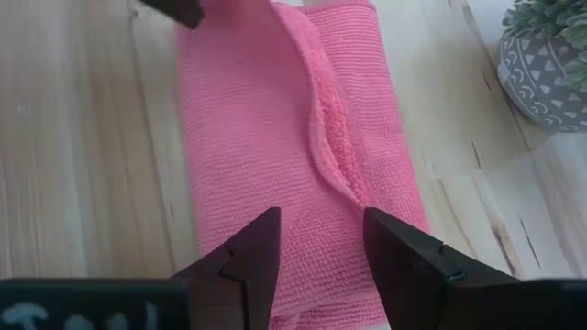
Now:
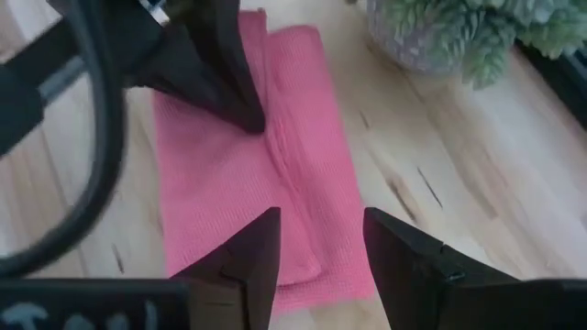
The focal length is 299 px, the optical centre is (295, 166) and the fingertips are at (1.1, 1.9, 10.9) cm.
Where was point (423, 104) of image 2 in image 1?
[529, 155]
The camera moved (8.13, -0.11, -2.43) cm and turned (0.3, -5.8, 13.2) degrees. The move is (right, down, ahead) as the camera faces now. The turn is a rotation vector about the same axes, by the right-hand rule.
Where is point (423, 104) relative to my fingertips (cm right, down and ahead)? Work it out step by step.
In image 1: (529, 155)
Lens distortion: small
With the camera's turn undone = (529, 155) rotated by (-0.3, 5.8, -13.2) degrees = (572, 94)
Disparity in x = 572 - 423 = 149 px
Pixels from centre = 572 - 295 = 277 px
Depth = (focal length * move right - pixels from centre * move ahead) / disparity = (299 * 8.13 - 277 * (-2.43)) / 149 = (2430.87 - (-673.11)) / 149 = 3103.98 / 149 = 20.8 cm
Right of the camera = (x - centre x) * depth / focal length = (423 - 295) * 20.8 / 299 = 8.9 cm
Down from the camera = (y - centre y) * depth / focal length = (104 - 166) * 20.8 / 299 = -4.3 cm
From the fingertips = (right, down, depth) - fingertips = (8.9, -4.3, 20.8) - (1.1, 1.9, 10.9) = (7.8, -6.2, 9.9) cm
Between the fingers? no
